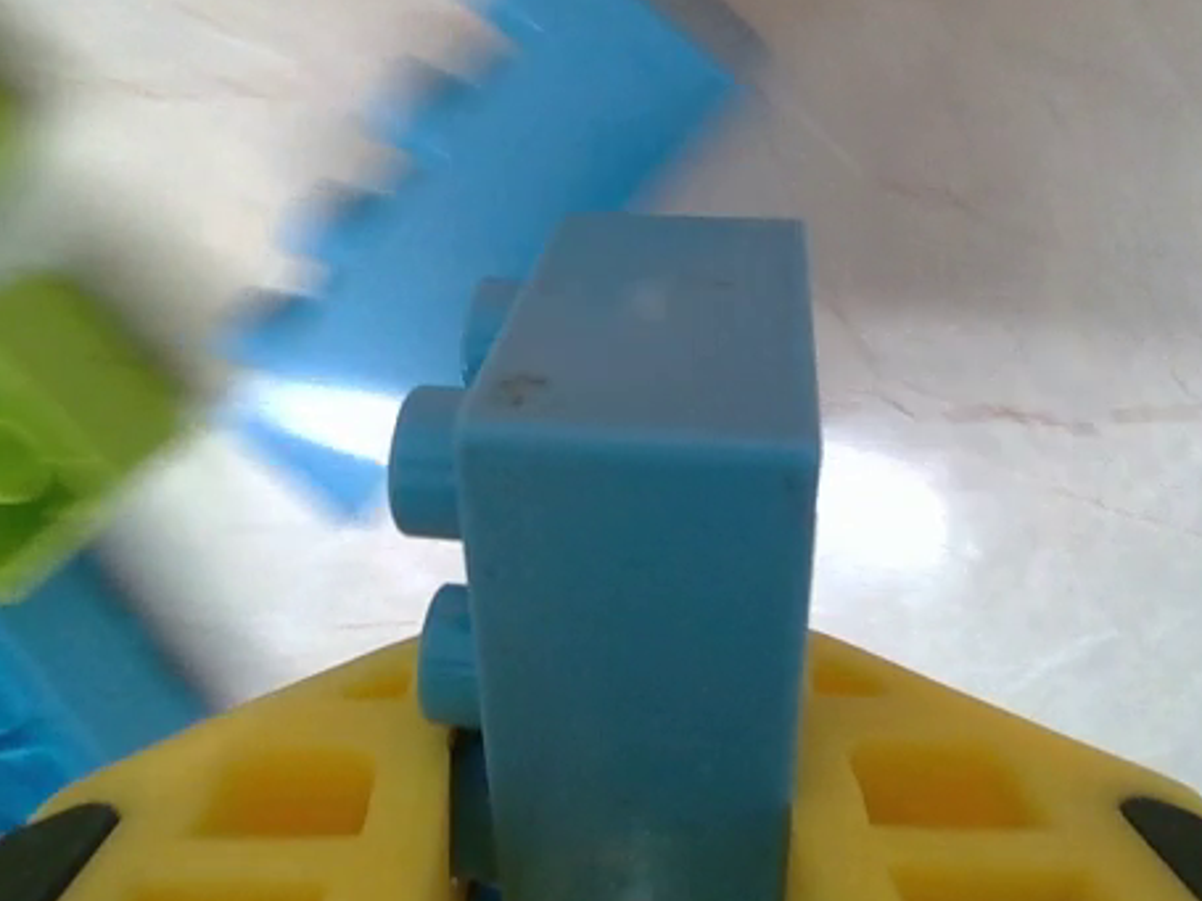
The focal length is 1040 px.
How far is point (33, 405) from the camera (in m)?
0.128
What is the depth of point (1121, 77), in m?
0.110
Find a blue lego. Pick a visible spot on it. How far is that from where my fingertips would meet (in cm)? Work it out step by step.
Where the fingertips would meet: at (611, 691), depth ≈ 9.3 cm
Blue lego: at (635, 426), depth ≈ 5.1 cm
Forward = object depth - fingertip depth = 5.1 - 9.3 = -4.2 cm
Right of the fingertips ≈ 0.0 cm
Down from the fingertips ≈ -2.9 cm
Total distance = √(forward² + right² + down²) = √((-4.2)² + 0.0² + (-2.9)²) = 5.1 cm
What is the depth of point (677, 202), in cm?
12.5
